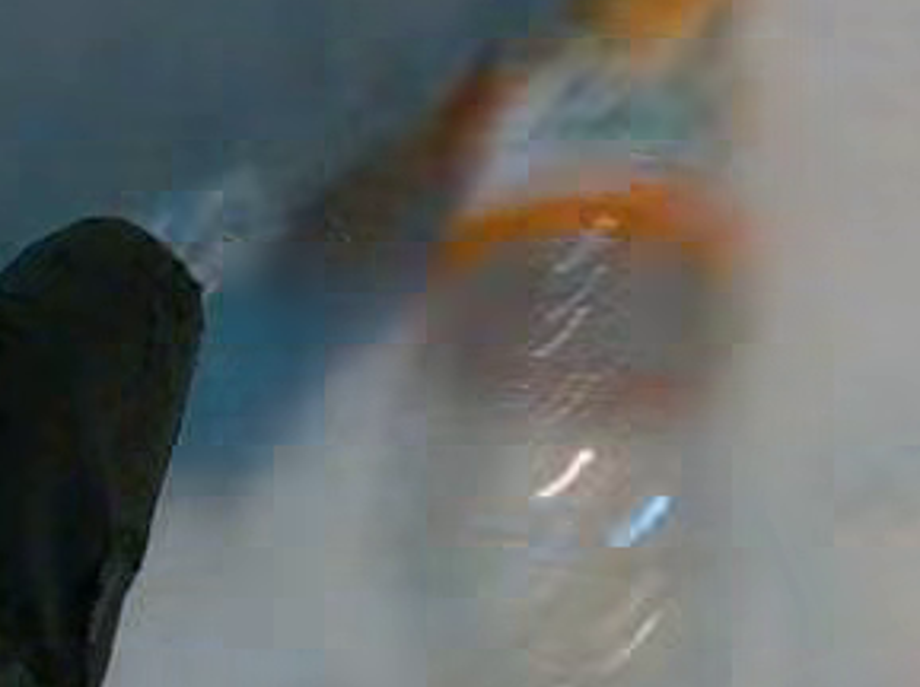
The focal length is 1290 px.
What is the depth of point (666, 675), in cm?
20.7
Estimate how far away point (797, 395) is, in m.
0.239
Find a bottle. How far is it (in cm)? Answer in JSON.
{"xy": [574, 348], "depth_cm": 20.9}
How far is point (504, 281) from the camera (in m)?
0.208
